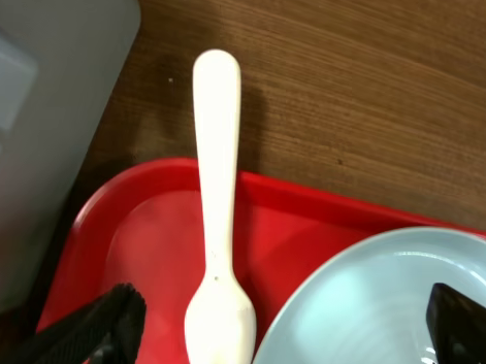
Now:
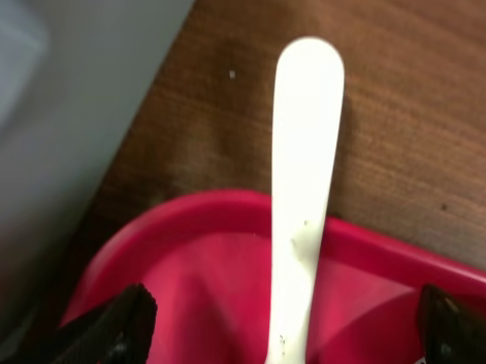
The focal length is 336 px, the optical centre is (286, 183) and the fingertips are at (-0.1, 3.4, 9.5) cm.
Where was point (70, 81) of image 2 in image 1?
[53, 95]
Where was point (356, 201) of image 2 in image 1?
[272, 163]
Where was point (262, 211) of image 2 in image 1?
[195, 172]
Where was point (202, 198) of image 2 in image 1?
[151, 165]
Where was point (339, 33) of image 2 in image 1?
[249, 42]
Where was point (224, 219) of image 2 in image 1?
[169, 180]
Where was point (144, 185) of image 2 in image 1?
[114, 164]
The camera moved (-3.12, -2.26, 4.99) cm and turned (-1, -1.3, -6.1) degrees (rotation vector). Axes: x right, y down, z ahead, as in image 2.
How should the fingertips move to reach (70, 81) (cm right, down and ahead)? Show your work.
Match in image 1: (53, 95)
Lens distortion: small, but there's too little parallax to triangulate reliably
Estimated depth ~ 8.1 cm
Right of the camera = (x - centre x) * depth / focal length = (70 - 286) * 8.1 / 336 = -5.2 cm
Down from the camera = (y - centre y) * depth / focal length = (81 - 183) * 8.1 / 336 = -2.5 cm
Offset = (right, down, depth) - fingertips = (-5.2, -2.5, 8.1) - (-0.1, 3.4, 9.5) = (-5.1, -5.9, -1.4) cm
If I closed now, would that point be between the fingertips? no
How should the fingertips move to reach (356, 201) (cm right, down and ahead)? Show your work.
Match in image 1: (272, 163)
Lens distortion: small
With the camera's turn undone = (272, 163) rotated by (1, 1.3, 6.1) degrees = (282, 156)
Disparity in x = 282 - 356 = -74 px
Pixels from centre = 282 - 286 = -4 px
Depth = (focal length * move right - pixels from centre * move ahead) / disparity = (336 * (-3.12) - (-4) * 4.99) / (-74) = (-1048.32 - (-19.96)) / (-74) = -1028.36 / (-74) = 13.9 cm
Right of the camera = (x - centre x) * depth / focal length = (356 - 286) * 13.9 / 336 = 2.9 cm
Down from the camera = (y - centre y) * depth / focal length = (201 - 183) * 13.9 / 336 = 0.7 cm
Offset = (right, down, depth) - fingertips = (2.9, 0.7, 13.9) - (-0.1, 3.4, 9.5) = (3.0, -2.7, 4.4) cm
If I closed now, would that point be between the fingertips? no
